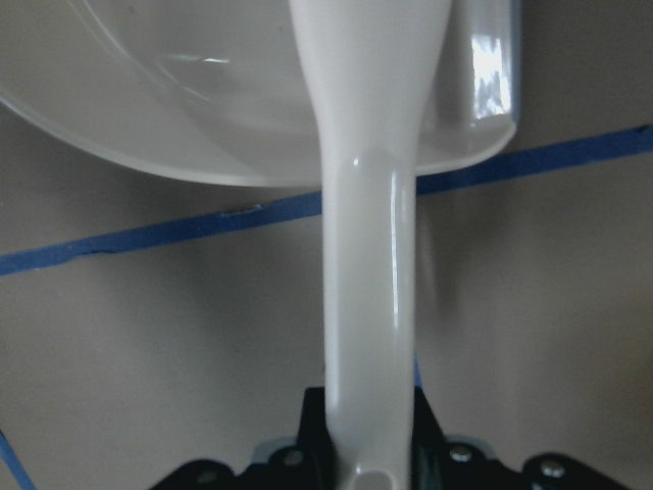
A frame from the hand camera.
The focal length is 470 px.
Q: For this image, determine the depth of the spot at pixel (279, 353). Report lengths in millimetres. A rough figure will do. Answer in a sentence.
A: I'd say 224 mm.
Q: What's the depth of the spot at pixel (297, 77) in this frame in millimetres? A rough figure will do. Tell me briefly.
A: Depth: 173 mm.
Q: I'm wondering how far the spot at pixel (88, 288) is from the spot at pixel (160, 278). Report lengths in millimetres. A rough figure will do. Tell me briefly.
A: 38 mm
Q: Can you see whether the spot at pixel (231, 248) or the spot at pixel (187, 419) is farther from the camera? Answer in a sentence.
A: The spot at pixel (187, 419) sits farther back.
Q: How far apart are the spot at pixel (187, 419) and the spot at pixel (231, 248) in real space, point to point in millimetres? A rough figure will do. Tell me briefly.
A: approx 102 mm
